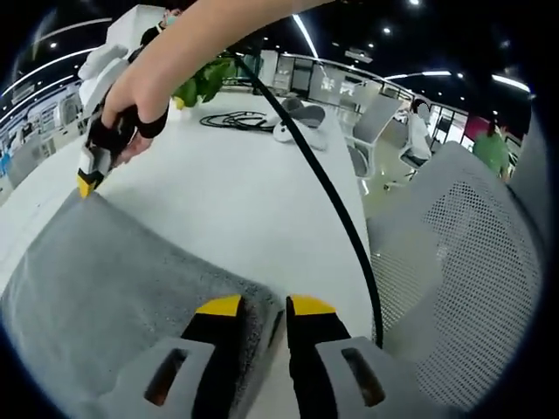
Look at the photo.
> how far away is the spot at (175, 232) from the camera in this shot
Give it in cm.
17.4 centimeters.
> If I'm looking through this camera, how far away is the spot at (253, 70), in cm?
137.9 centimeters.
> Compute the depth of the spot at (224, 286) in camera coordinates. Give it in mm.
140 millimeters.
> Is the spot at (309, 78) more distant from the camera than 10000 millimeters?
No.
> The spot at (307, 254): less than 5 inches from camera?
No.
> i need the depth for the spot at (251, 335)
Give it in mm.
112 millimeters.
